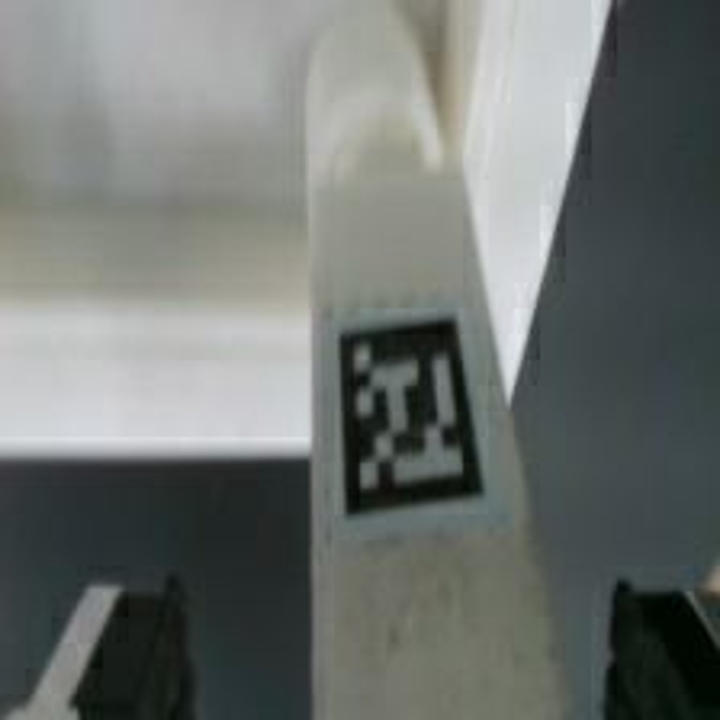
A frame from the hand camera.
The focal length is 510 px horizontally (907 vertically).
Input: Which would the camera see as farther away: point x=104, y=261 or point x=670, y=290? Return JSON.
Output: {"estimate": "point x=670, y=290"}
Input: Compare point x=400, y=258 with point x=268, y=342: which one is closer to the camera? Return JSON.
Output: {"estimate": "point x=400, y=258"}
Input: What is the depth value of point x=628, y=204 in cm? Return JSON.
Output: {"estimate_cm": 16.6}
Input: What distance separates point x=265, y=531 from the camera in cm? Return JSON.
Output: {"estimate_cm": 20.9}
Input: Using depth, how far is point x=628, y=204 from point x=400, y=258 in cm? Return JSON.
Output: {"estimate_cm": 10.9}
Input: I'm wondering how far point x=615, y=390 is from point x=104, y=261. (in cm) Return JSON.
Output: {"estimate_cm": 18.0}
